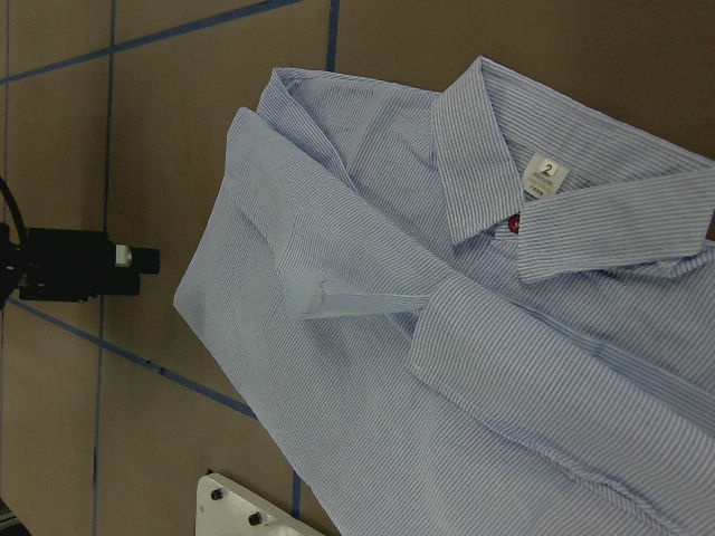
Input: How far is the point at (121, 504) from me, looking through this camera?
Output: 26.9 inches
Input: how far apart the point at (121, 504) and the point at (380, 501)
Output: 18.1 inches
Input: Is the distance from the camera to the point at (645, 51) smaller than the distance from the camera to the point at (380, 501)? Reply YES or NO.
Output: YES
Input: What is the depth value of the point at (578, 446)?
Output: 12.0 inches
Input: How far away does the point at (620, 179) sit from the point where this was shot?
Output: 11.8 inches
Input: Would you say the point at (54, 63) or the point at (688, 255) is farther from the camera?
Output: The point at (54, 63)
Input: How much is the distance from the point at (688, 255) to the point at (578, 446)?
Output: 4.9 inches
